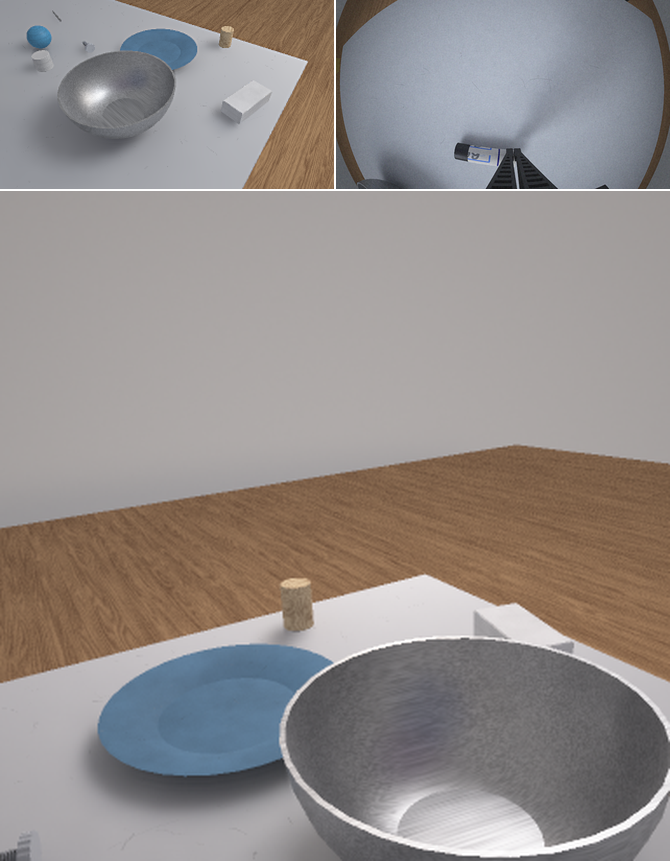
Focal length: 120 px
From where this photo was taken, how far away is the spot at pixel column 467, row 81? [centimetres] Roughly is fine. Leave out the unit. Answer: 14
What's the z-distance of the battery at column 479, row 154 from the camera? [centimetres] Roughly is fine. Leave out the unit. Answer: 12
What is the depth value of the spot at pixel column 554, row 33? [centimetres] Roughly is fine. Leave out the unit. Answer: 13
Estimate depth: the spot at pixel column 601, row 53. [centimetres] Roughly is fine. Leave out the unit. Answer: 14
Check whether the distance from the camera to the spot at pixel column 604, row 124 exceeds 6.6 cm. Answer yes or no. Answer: Yes.
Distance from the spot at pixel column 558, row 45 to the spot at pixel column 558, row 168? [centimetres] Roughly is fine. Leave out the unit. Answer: 17
